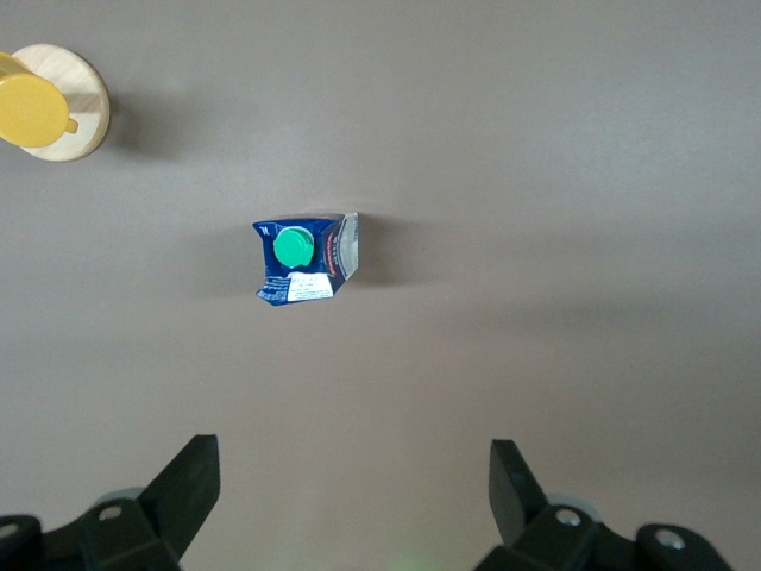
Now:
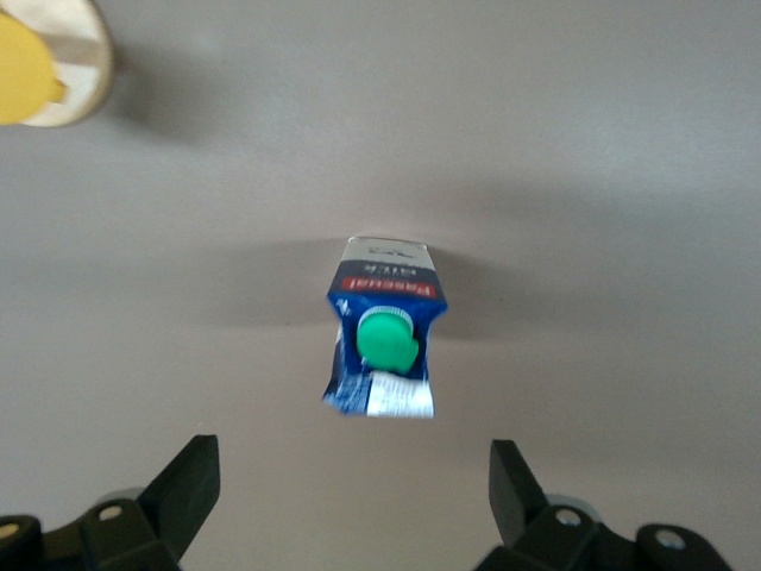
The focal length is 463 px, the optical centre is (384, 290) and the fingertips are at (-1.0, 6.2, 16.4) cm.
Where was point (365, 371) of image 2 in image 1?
[285, 274]
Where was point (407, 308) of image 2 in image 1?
[307, 226]
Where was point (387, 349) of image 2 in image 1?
[293, 253]
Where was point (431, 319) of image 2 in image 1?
[323, 230]
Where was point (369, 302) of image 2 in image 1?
[281, 226]
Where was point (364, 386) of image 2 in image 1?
[285, 283]
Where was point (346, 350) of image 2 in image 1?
[267, 258]
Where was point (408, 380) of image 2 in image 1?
[312, 274]
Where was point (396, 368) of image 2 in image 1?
[301, 265]
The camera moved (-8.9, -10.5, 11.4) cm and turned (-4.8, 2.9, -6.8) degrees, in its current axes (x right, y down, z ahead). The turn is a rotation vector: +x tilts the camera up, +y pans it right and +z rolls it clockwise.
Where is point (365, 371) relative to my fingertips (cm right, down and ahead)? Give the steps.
Same point in image 1: (285, 274)
Lens distortion: small
Corrected for the turn = (285, 274) rotated by (4.8, -2.9, 6.8) degrees = (264, 221)
Disparity in y = 221 - 371 = -150 px
Pixels from centre = 221 - 290 = -69 px
Depth = (focal length · move down - pixels from centre · move ahead) / disparity = (463 · (-10.5) - (-69) · 11.4) / (-150) = (-4861.5 - (-786.6)) / (-150) = -4074.9 / (-150) = 27.2 cm
Right of the camera = (x - centre x) · depth / focal length = (365 - 384) · 27.2 / 463 = -1.1 cm
Down from the camera = (y - centre y) · depth / focal length = (371 - 290) · 27.2 / 463 = 4.8 cm
From the fingertips = (right, down, depth) - fingertips = (-1.1, 4.8, 27.2) - (-1.0, 6.2, 16.4) = (-0.1, -1.4, 10.8) cm
Between the fingers? no
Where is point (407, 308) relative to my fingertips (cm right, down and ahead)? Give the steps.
Same point in image 1: (307, 226)
Lens distortion: small
Corrected for the turn = (307, 226) rotated by (4.8, -2.9, 6.8) degrees = (292, 175)
Disparity in y = 175 - 308 = -133 px
Pixels from centre = 175 - 290 = -115 px
Depth = (focal length · move down - pixels from centre · move ahead) / disparity = (463 · (-10.5) - (-115) · 11.4) / (-133) = (-4861.5 - (-1311)) / (-133) = -3550.5 / (-133) = 26.7 cm
Right of the camera = (x - centre x) · depth / focal length = (407 - 384) · 26.7 / 463 = 1.3 cm
Down from the camera = (y - centre y) · depth / focal length = (308 - 290) · 26.7 / 463 = 1.0 cm
From the fingertips = (right, down, depth) - fingertips = (1.3, 1.0, 26.7) - (-1.0, 6.2, 16.4) = (2.3, -5.2, 10.3) cm
Between the fingers? no
